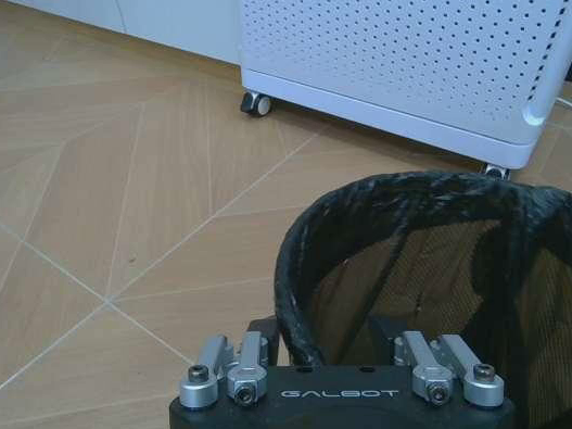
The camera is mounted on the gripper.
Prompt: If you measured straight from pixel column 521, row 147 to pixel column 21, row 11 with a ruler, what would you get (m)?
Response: 1.623m

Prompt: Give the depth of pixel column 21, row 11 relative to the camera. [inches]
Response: 58.9in

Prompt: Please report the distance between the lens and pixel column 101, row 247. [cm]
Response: 64.2cm

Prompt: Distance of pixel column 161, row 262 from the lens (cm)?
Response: 61.5cm

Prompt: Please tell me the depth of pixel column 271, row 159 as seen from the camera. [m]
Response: 0.803m

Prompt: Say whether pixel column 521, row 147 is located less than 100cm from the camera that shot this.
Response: Yes

